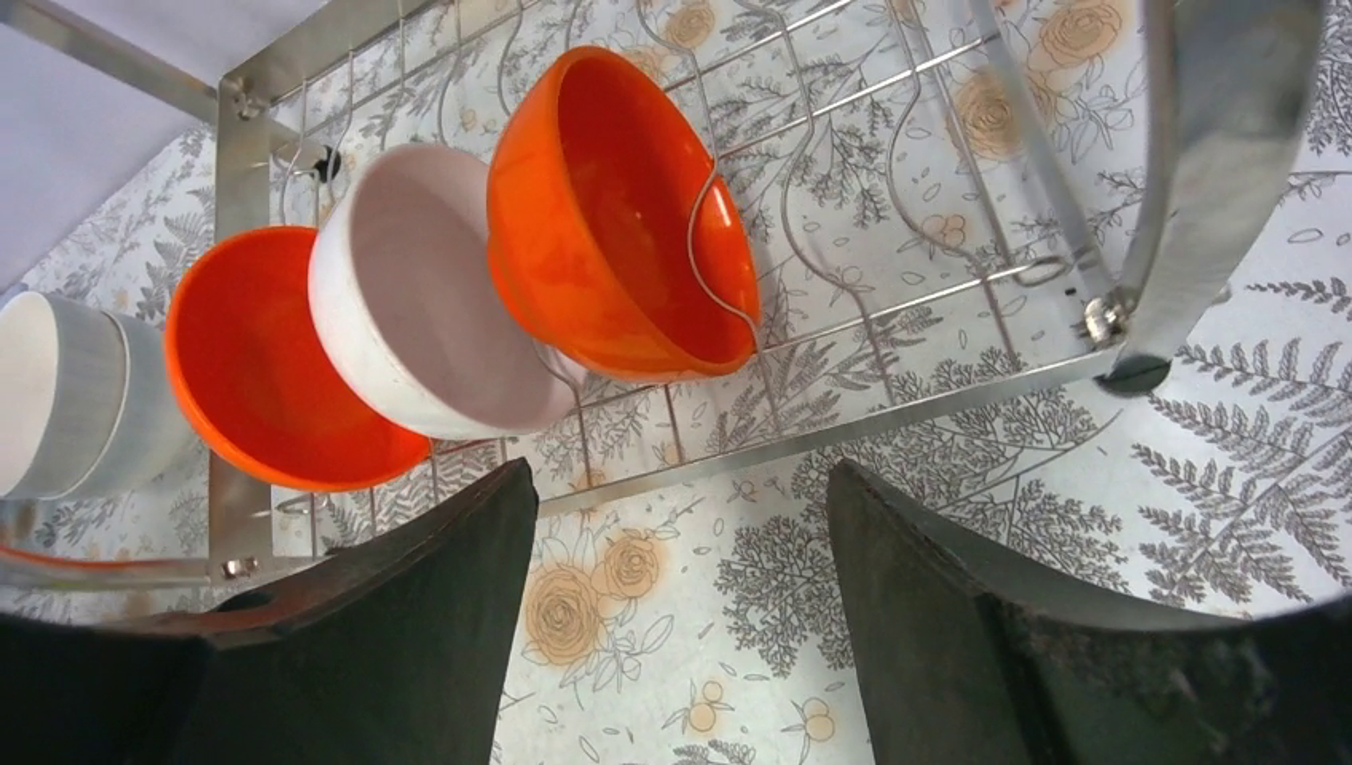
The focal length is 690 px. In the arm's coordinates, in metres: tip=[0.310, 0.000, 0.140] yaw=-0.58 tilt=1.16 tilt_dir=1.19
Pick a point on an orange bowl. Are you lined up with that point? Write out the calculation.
Orange bowl: pixel (275, 410)
Going straight down, the gripper lands at: (833, 512)
Offset right in the picture ≈ -0.191 m
Offset up in the picture ≈ 0.040 m
Picture right, in the arm's axes = (cos(yaw), sin(yaw)) = (cos(-0.58), sin(-0.58)) = (0.836, -0.548)
Picture up, in the arm's axes = (-sin(yaw), cos(yaw)) = (0.548, 0.836)
Move = offset right × picture right + offset up × picture up = -0.191 × (0.836, -0.548) + 0.040 × (0.548, 0.836) = (-0.138, 0.138) m
Target = tip + move = (0.310, 0.000) + (-0.138, 0.138) = (0.172, 0.138) m
Length of the move = √((-0.138)² + 0.138²) = 0.195 m
Lined up (within 0.02 m)? 0.195 ≥ 0.02, so no
